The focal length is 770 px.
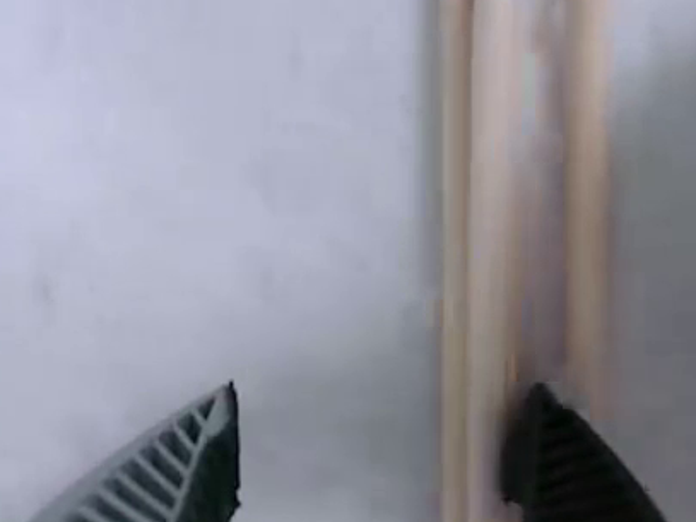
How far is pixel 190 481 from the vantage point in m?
0.102

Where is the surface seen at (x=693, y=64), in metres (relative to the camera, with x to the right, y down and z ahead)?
(0.053, -0.030, 0.125)

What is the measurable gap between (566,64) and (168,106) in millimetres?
63

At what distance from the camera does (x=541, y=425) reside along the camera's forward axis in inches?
4.57

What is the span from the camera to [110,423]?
126 mm

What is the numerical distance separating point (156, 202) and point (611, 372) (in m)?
0.078

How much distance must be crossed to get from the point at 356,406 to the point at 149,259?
1.64 inches

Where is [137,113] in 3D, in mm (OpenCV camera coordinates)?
(-34, -24, 122)

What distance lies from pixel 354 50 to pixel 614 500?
7.5 cm

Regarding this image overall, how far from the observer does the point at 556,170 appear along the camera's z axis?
0.413 ft

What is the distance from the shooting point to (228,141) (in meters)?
0.123

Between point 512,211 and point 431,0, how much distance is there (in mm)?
35

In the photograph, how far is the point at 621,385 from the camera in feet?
0.421

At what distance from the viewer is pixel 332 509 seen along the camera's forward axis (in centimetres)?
12.9

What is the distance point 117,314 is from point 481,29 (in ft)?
0.241

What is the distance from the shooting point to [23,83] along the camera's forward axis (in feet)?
0.396

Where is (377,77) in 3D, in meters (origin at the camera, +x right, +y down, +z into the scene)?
(0.005, -0.029, 0.123)

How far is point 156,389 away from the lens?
12.6 centimetres
